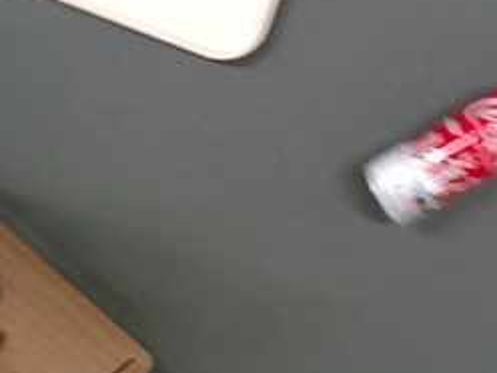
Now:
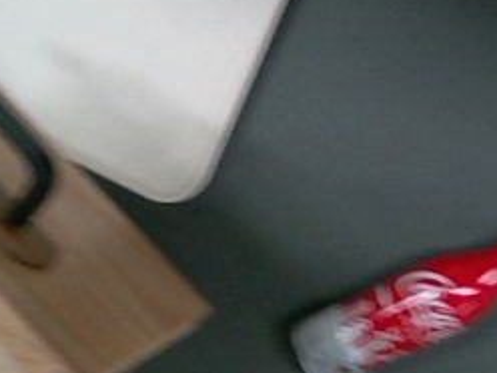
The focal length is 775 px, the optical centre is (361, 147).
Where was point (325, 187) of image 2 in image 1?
[383, 32]
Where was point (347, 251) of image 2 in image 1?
[409, 93]
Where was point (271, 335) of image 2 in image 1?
[338, 183]
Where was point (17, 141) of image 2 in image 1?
moved
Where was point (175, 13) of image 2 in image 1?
out of view
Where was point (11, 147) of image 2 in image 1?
moved
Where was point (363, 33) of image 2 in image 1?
out of view
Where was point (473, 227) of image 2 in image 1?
out of view
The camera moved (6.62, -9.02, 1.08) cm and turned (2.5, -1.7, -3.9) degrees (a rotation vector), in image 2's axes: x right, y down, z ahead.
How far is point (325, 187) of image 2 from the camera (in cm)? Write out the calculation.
Same point in image 1: (383, 32)
Lens distortion: small
Without the rotation = (383, 32) rotated by (-2.5, 1.7, 3.9) degrees = (412, 69)
Disparity in y = 69 − 187 = -118 px
Pixels from centre = 69 − 147 = -78 px
Depth = (focal length × move down − pixels from centre × move ahead) / disparity = (775 × (-9.02) − (-78) × 1.08) / (-118) = (-6990.5 − (-84.24)) / (-118) = -6906.26 / (-118) = 58.5 cm
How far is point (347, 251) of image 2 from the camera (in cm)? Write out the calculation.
Same point in image 1: (409, 93)
Lens distortion: small
Without the rotation = (409, 93) rotated by (-2.5, 1.7, 3.9) degrees = (434, 131)
Disparity in y = 131 − 251 = -120 px
Pixels from centre = 131 − 147 = -16 px
Depth = (focal length × move down − pixels from centre × move ahead) / disparity = (775 × (-9.02) − (-16) × 1.08) / (-120) = (-6990.5 − (-17.28)) / (-120) = -6973.22 / (-120) = 58.1 cm
